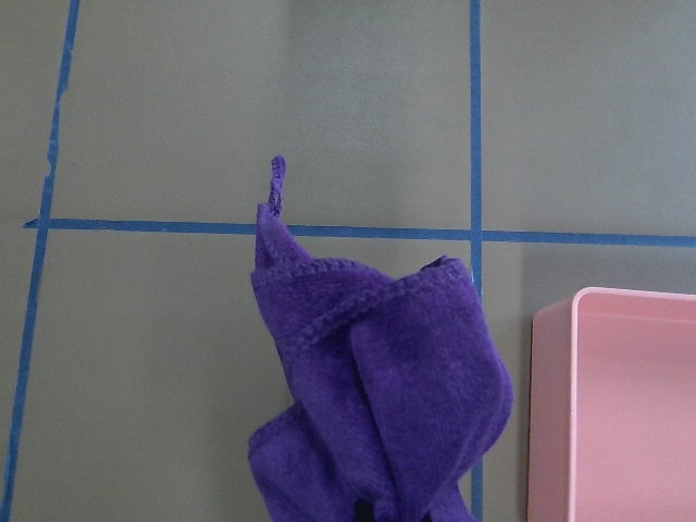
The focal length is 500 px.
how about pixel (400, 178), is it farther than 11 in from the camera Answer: yes
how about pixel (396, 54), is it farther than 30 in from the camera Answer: no
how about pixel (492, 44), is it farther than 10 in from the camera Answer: yes
